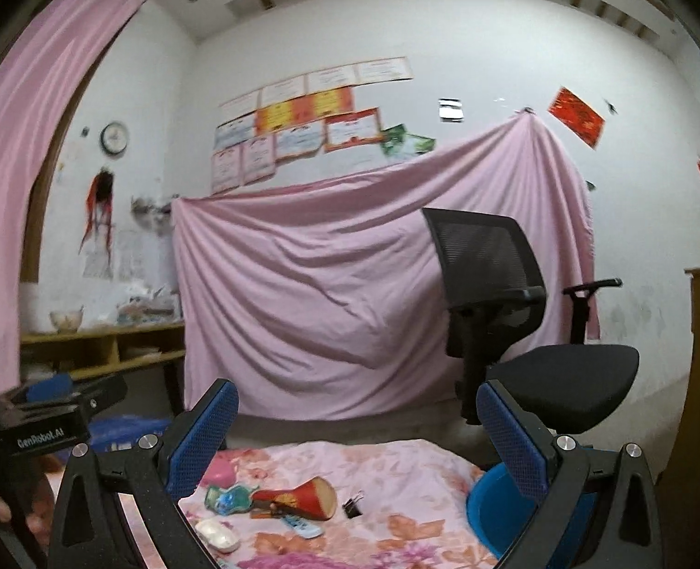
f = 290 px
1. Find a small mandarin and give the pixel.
No small mandarin visible
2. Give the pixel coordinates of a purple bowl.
Not in the image
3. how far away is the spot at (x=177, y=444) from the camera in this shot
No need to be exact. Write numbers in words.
Six centimetres
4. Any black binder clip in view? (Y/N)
Y
